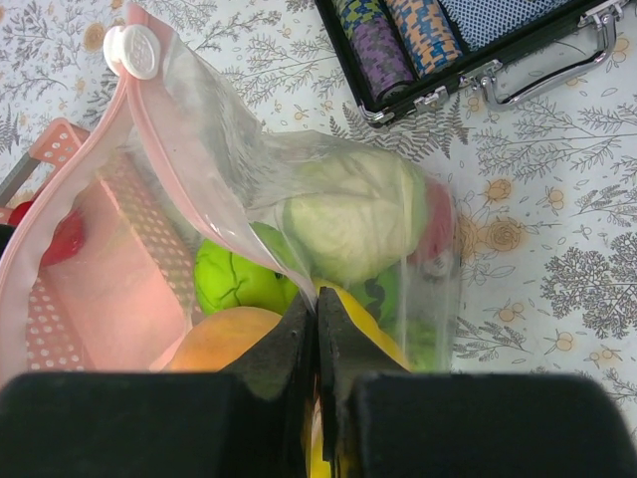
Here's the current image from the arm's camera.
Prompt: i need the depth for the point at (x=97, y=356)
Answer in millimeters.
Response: About 518 millimeters from the camera.

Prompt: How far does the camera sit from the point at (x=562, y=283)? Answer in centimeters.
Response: 34.7 centimeters.

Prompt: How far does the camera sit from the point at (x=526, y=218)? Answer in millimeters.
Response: Its depth is about 362 millimeters.

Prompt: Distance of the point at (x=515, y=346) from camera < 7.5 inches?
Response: no

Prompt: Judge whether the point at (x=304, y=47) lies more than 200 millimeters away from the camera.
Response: yes

